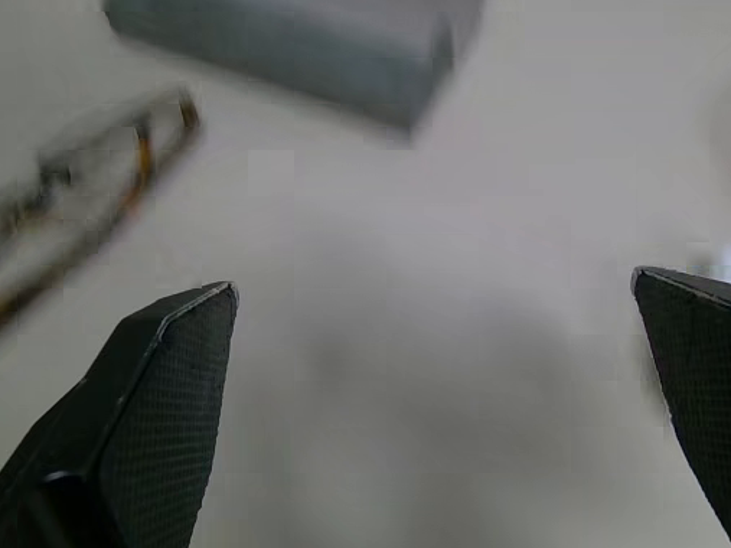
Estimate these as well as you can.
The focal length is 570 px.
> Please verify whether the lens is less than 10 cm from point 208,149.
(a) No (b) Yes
a
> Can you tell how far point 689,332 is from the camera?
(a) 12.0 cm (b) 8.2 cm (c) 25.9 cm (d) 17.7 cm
b
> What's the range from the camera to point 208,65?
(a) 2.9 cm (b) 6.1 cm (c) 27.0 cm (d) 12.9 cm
c
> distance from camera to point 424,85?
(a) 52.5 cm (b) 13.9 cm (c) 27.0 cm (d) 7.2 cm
c
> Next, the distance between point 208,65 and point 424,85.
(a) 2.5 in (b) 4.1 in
b
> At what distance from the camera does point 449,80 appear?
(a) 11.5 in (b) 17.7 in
a
